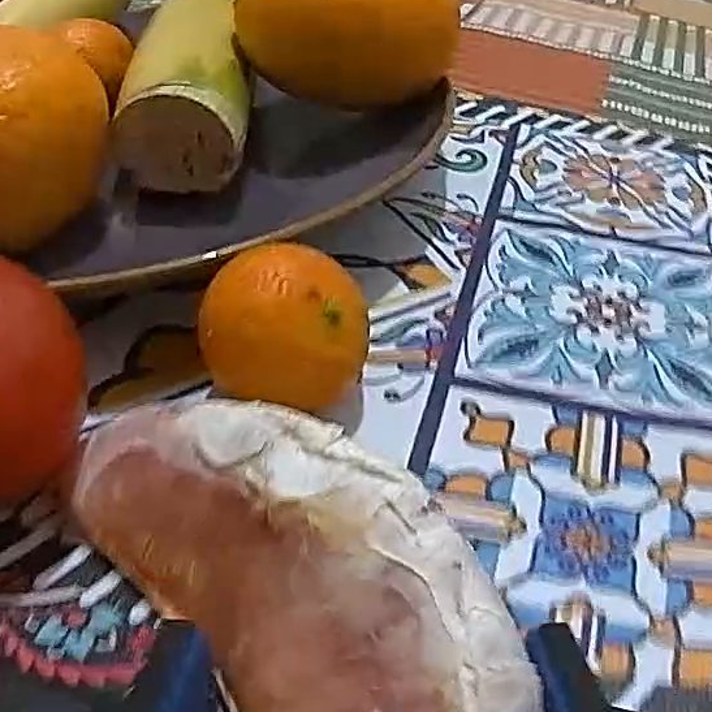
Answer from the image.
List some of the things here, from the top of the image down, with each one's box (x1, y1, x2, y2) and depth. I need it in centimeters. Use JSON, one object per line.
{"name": "orange fruit", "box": [55, 18, 134, 107], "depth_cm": 21.4}
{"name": "orange fruit", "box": [197, 242, 368, 413], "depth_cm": 14.5}

